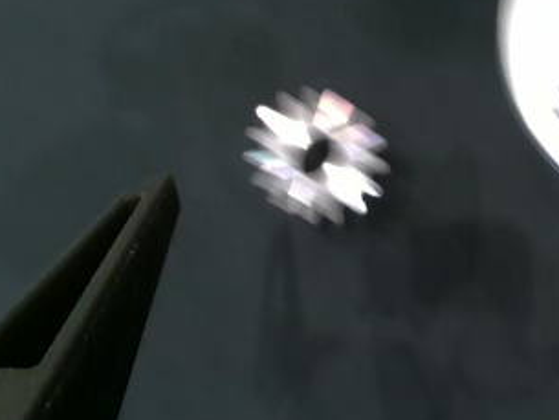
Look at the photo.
| distance from camera to pixel [33, 342] | 8.7 cm |
| distance between pixel [169, 191] and pixel [290, 277] | 10.4 cm |
| closer to camera (pixel [290, 277] vs pixel [169, 191]) | pixel [169, 191] |
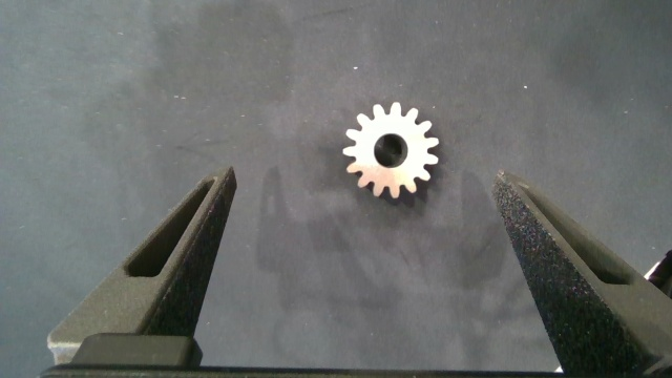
| distance from camera to pixel [303, 240] | 18.5 cm |
| distance between pixel [427, 98] and pixel [488, 119] | 3.3 cm |
| closer to camera (pixel [253, 239] vs pixel [591, 265]) | pixel [591, 265] |
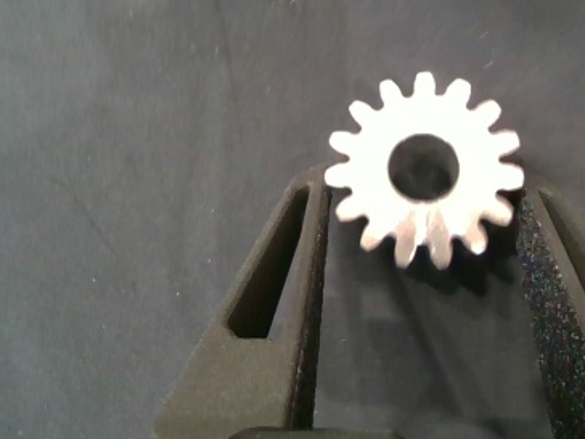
| distance from camera to pixel [325, 177] | 11.9 cm |
| distance between pixel [245, 414] and pixel [192, 319] | 8.1 cm |
| closer to camera (pixel [192, 319] vs pixel [421, 76]) | pixel [421, 76] |
